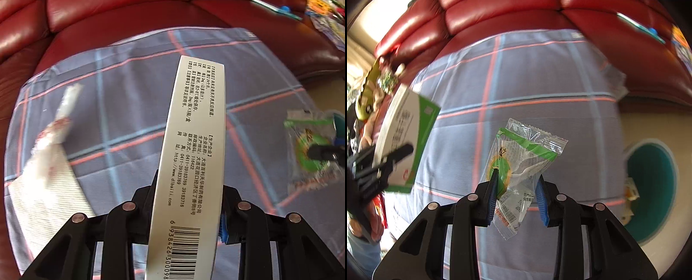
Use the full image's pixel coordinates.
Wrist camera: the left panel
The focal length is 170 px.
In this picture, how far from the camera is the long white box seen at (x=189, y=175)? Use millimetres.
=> I'd estimate 79 mm.
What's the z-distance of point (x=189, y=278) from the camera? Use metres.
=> 0.060 m, roughly.
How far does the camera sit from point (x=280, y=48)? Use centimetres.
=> It's 45.4 cm away.
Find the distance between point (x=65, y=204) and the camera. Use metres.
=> Its depth is about 0.176 m.
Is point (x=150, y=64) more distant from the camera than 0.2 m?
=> yes
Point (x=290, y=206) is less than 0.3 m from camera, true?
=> yes
